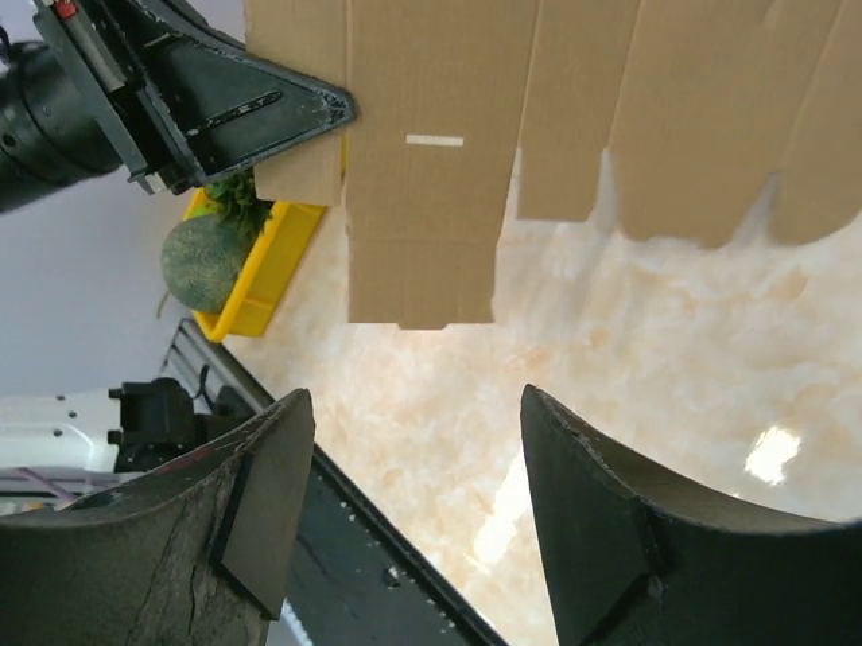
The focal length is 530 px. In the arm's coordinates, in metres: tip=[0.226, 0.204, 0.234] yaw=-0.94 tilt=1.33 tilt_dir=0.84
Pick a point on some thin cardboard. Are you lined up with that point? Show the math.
Thin cardboard: at (818, 201)
Where the gripper would land if it went straight down: (666, 469)
Offset right in the picture ≈ 0.105 m
Offset up in the picture ≈ 0.132 m
Picture right, in the arm's axes = (cos(yaw), sin(yaw)) = (cos(-0.94), sin(-0.94)) = (0.590, -0.808)
Picture up, in the arm's axes = (-sin(yaw), cos(yaw)) = (0.808, 0.590)
Move = offset right · picture right + offset up · picture up = 0.105 · (0.590, -0.808) + 0.132 · (0.808, 0.590) = (0.169, -0.007) m
New position = tip + move = (0.226, 0.204) + (0.169, -0.007) = (0.395, 0.197) m
Length of the move = √(0.169² + (-0.007)²) = 0.169 m
Lined up (within 0.02 m)? 0.169 ≥ 0.02, so no
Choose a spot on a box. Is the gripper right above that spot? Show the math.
Box: at (707, 97)
Where the gripper would land if it went straight down: (666, 469)
Offset right in the picture ≈ 0.075 m
Offset up in the picture ≈ 0.163 m
Picture right, in the arm's axes = (cos(yaw), sin(yaw)) = (cos(-0.94), sin(-0.94)) = (0.590, -0.808)
Picture up, in the arm's axes = (-sin(yaw), cos(yaw)) = (0.808, 0.590)
Move = offset right · picture right + offset up · picture up = 0.075 · (0.590, -0.808) + 0.163 · (0.808, 0.590) = (0.176, 0.036) m
New position = tip + move = (0.226, 0.204) + (0.176, 0.036) = (0.402, 0.240) m
Length of the move = √(0.176² + 0.036²) = 0.180 m
Lined up (within 0.02 m)? 0.180 ≥ 0.02, so no
